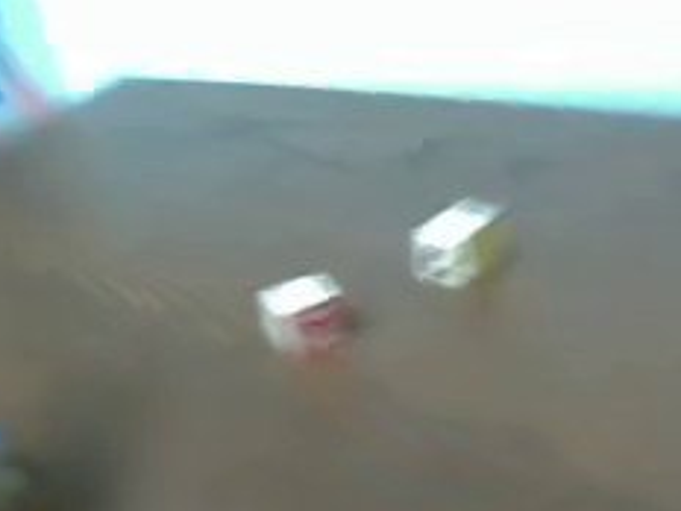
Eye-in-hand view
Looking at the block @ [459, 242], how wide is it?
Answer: About 2.0 in across.
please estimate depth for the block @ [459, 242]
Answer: 20.3 in from the camera.
